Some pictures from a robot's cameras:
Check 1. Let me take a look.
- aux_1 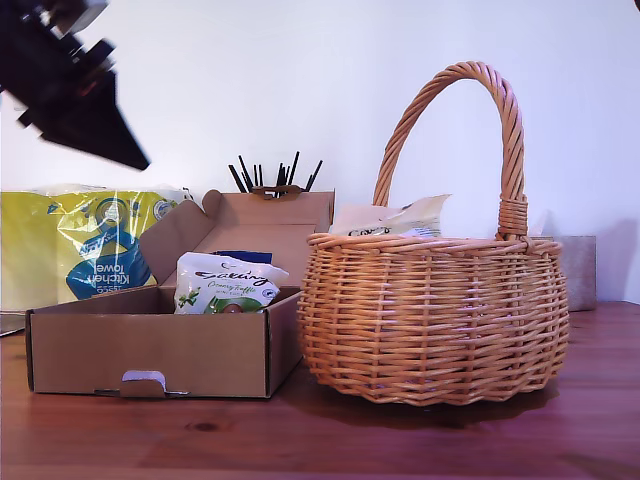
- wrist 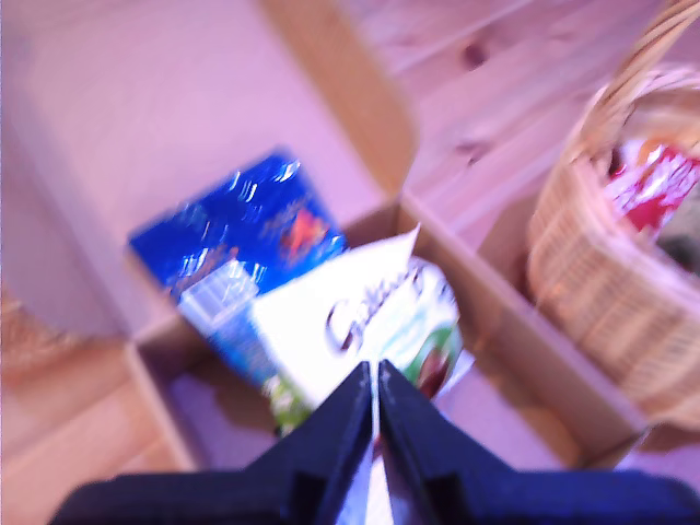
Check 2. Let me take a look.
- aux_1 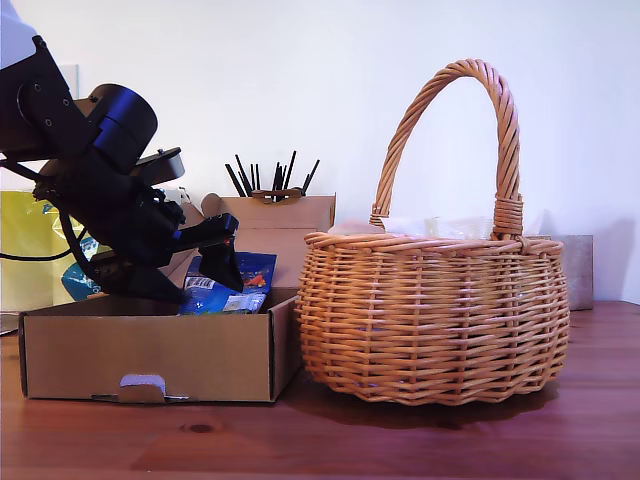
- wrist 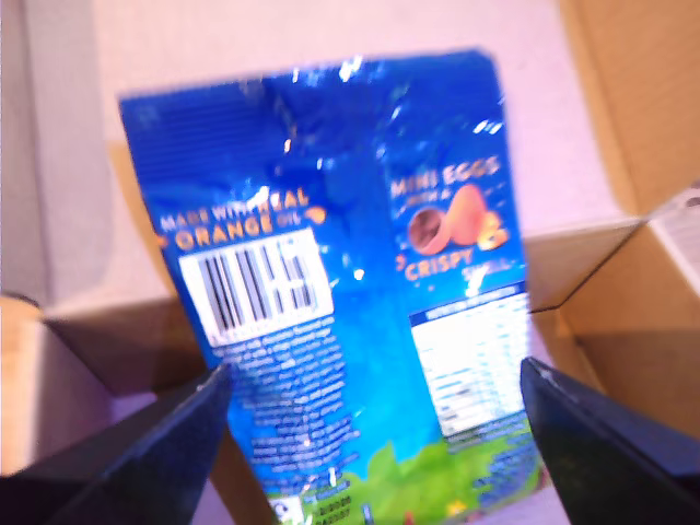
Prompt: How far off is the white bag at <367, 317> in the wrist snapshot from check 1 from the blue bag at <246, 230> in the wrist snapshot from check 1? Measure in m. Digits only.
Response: 0.091

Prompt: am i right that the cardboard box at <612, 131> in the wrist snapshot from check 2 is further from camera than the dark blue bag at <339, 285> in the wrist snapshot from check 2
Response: yep

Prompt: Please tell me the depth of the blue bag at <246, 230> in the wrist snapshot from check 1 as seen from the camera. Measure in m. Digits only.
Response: 0.292

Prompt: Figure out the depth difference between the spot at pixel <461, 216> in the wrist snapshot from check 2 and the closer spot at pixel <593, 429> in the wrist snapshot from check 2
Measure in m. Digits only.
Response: 0.052

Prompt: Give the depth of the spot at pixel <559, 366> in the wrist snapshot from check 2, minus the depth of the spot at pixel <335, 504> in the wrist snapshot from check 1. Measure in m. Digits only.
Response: 0.128

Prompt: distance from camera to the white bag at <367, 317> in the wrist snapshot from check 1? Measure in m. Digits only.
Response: 0.262

